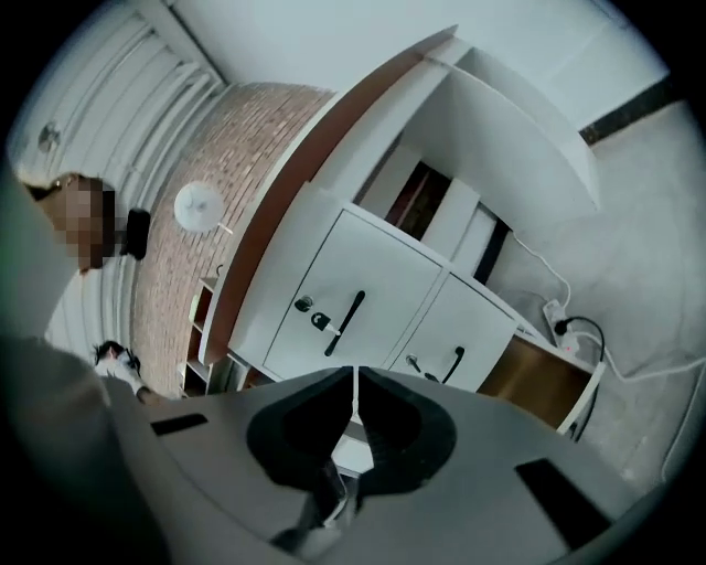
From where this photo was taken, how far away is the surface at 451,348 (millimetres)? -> 244 mm
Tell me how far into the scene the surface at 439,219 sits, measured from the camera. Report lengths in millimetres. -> 616 mm
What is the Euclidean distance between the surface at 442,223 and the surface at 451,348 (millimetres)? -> 554 mm
